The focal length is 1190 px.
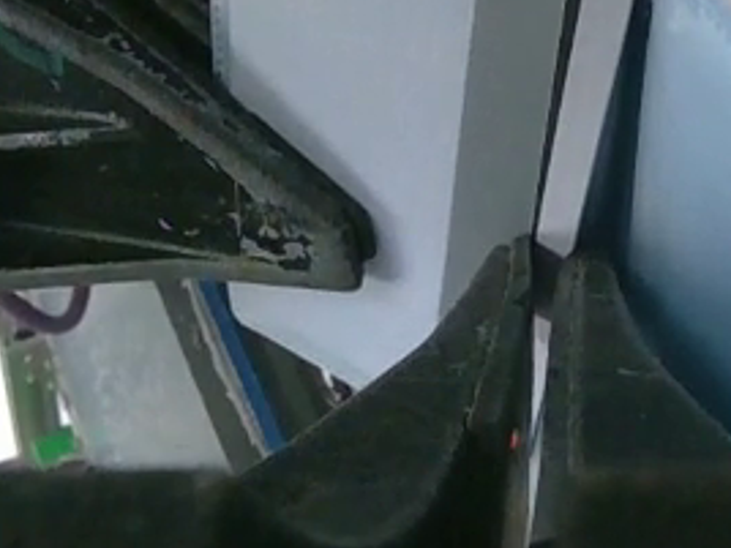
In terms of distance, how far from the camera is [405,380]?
9.9cm

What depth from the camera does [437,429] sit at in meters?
0.088

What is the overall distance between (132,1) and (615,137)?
2.96 inches

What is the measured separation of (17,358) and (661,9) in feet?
2.574

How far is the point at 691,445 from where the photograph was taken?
8.3 cm

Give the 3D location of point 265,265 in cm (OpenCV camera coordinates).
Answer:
(-1.3, -0.2, 17.3)

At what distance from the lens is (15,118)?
18.0 centimetres

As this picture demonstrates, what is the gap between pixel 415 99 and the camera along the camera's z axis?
0.479 feet

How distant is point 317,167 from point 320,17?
0.024 meters

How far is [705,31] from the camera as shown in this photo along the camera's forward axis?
0.110m

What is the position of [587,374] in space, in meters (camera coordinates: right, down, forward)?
(0.018, 0.008, 0.097)

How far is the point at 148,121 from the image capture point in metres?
0.172

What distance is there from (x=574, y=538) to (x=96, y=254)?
0.159 metres

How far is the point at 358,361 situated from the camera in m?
0.184

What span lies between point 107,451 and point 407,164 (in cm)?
57.3

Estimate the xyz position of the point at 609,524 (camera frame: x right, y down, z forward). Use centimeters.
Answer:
(0.7, 0.7, 3.3)

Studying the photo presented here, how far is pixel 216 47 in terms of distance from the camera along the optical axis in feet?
0.539

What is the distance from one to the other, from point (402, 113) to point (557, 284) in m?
0.034
